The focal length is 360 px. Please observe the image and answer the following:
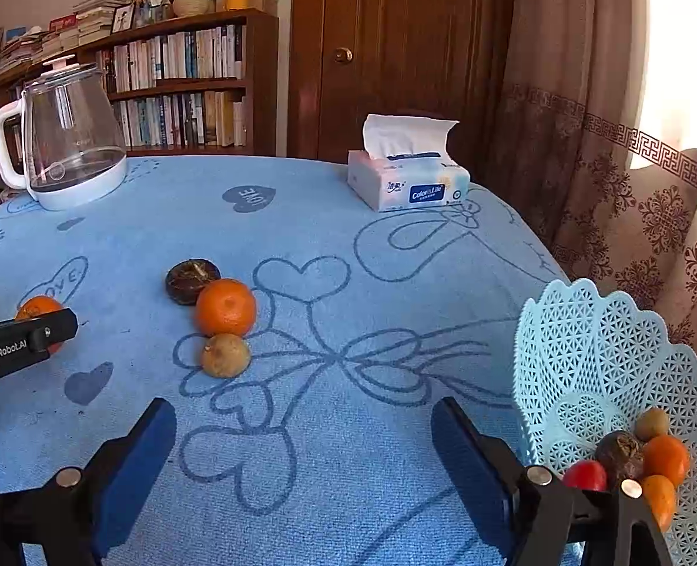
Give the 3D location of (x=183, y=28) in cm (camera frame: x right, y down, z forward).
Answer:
(-55.1, -94.2, 96.8)

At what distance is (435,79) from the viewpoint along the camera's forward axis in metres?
1.16

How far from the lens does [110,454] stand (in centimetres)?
6.8

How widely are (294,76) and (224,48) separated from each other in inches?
11.70

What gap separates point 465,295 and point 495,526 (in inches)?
9.22

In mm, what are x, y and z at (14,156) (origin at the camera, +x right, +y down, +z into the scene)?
(-1878, -795, 1318)

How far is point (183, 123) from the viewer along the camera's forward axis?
120.8 cm

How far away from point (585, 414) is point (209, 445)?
0.776 feet

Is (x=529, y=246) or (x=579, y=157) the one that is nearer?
(x=529, y=246)

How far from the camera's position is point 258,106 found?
45.20 inches

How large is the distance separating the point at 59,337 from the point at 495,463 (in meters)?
0.22

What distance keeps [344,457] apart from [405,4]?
140.6 cm

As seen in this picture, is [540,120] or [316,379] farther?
[540,120]

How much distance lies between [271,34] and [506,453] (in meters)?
1.42

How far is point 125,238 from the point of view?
306 mm

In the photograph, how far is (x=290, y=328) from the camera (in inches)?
9.31

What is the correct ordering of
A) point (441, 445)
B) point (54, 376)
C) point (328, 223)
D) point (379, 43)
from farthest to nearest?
point (379, 43) → point (328, 223) → point (54, 376) → point (441, 445)

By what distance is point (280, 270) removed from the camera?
0.942ft

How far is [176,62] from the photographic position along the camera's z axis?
42.02 inches

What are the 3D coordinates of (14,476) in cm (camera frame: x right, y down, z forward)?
(-17.9, 10.5, 11.0)

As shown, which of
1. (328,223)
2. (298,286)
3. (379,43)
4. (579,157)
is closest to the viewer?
(298,286)

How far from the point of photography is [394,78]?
118.5cm

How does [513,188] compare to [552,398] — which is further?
[513,188]
